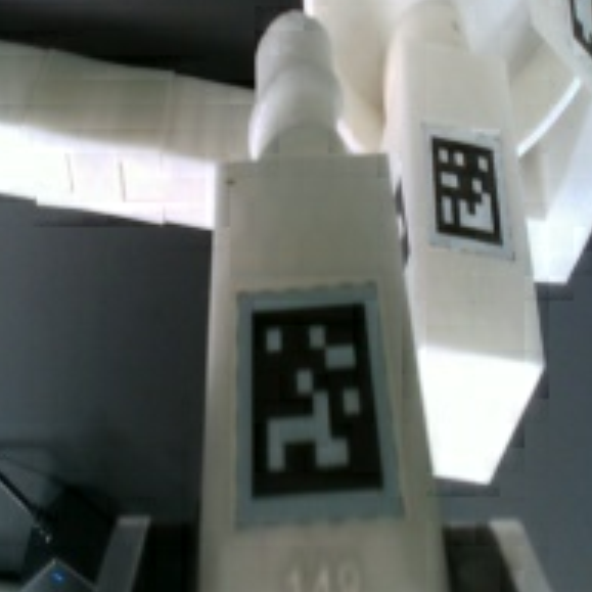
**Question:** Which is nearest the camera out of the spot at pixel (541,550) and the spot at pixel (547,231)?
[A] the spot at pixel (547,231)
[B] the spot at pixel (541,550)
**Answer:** A

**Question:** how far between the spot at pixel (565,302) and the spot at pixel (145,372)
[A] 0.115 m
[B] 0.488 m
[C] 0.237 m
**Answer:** C

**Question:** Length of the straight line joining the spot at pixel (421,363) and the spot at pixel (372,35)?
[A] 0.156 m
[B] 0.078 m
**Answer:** B

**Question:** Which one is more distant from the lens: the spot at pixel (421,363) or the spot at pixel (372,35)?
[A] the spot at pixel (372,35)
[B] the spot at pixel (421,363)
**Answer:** A

